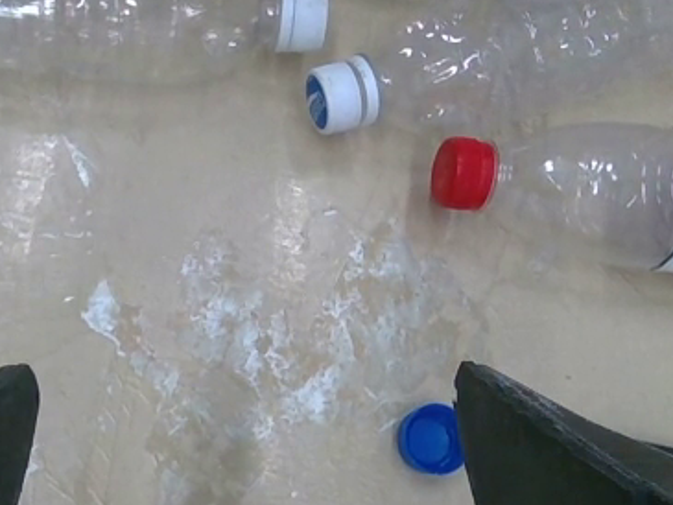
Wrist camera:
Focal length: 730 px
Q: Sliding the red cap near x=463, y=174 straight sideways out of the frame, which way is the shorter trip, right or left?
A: Right
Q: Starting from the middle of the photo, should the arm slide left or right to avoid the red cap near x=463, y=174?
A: Left
